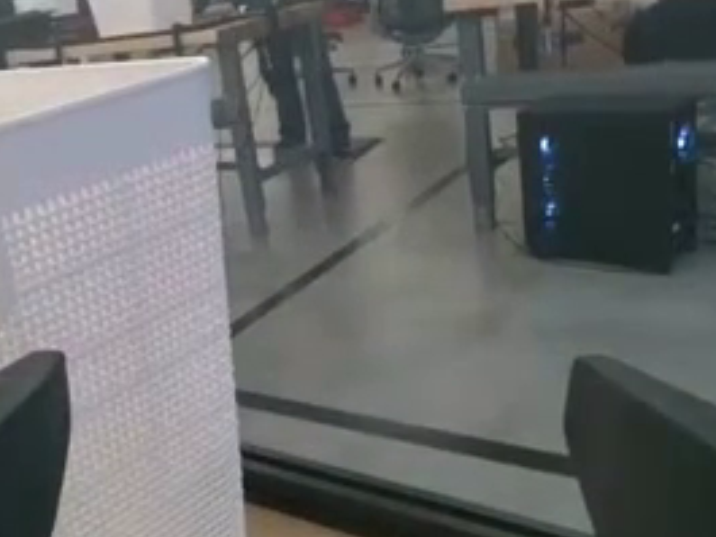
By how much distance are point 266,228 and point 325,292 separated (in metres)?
0.854

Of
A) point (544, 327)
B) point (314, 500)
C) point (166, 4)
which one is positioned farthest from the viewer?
point (166, 4)

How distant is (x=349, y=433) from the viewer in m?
2.178

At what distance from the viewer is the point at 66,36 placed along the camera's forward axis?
144.62 inches

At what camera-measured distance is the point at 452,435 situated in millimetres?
2114

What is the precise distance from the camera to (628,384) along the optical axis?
0.099 metres

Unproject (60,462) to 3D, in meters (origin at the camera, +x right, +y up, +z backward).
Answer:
(-0.036, -0.024, -0.101)

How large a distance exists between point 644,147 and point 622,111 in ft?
0.415

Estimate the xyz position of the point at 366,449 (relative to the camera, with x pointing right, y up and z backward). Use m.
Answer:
(0.011, -0.431, -2.106)

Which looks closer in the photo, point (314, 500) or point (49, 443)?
point (49, 443)

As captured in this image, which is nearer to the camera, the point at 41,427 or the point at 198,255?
the point at 41,427

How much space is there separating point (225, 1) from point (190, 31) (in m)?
0.381

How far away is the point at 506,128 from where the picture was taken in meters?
3.503

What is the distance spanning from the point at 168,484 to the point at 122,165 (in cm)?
11.7

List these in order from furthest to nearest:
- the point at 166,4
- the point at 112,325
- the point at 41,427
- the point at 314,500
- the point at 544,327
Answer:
1. the point at 166,4
2. the point at 544,327
3. the point at 314,500
4. the point at 112,325
5. the point at 41,427

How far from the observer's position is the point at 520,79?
3055 mm

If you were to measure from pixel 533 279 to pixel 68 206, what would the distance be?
9.114 feet

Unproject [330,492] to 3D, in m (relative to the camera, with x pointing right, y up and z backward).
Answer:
(-0.014, -0.103, -0.404)

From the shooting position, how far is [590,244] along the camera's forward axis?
117.95 inches

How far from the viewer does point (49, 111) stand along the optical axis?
0.780 feet

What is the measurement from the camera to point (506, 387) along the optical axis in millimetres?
2314

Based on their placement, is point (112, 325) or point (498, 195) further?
point (498, 195)

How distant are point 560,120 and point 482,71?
0.486m
